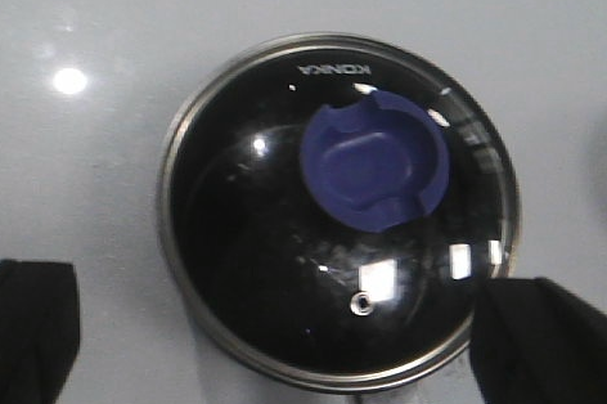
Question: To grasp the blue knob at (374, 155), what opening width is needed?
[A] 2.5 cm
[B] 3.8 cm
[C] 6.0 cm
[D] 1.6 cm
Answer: [C] 6.0 cm

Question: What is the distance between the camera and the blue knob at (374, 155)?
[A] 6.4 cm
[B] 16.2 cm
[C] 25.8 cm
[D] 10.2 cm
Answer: [C] 25.8 cm

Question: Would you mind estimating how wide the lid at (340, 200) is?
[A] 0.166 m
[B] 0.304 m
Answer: [A] 0.166 m

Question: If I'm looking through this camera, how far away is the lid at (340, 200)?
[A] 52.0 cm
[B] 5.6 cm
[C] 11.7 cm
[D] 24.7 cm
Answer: [D] 24.7 cm

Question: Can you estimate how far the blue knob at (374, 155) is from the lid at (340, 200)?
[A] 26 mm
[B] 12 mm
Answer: [A] 26 mm

